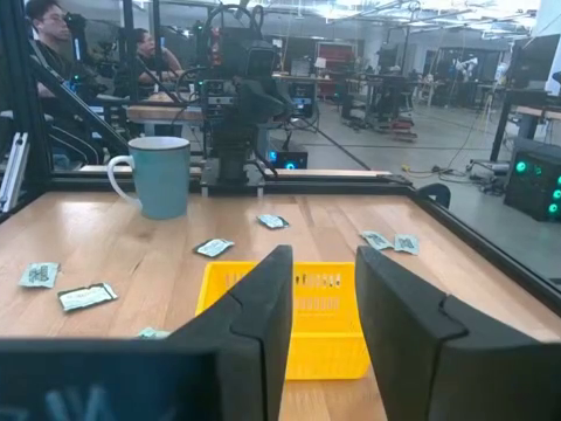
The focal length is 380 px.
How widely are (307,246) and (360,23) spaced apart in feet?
15.766

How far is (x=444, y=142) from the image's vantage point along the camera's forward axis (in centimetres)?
459.4

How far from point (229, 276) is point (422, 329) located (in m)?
0.321

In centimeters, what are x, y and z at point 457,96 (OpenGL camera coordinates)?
(220.5, 141.7, -461.6)

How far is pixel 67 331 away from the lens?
1.166 ft

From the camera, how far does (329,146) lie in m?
4.088

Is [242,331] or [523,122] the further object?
[523,122]

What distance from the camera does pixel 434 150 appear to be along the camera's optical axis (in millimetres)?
4469

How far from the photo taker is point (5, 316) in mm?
371

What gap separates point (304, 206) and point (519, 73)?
373.2 cm

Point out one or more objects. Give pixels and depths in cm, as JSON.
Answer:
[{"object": "white mug", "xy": [158, 176], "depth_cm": 58.9}]

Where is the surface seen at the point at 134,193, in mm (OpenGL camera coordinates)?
(-274, 32, -715)

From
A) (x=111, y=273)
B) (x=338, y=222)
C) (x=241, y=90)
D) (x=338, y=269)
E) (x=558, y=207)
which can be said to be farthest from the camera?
(x=558, y=207)

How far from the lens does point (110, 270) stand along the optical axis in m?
0.462

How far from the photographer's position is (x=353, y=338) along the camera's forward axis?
284mm

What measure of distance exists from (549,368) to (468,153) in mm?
4862

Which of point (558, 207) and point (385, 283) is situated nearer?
point (385, 283)

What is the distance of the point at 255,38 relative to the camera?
2.029ft
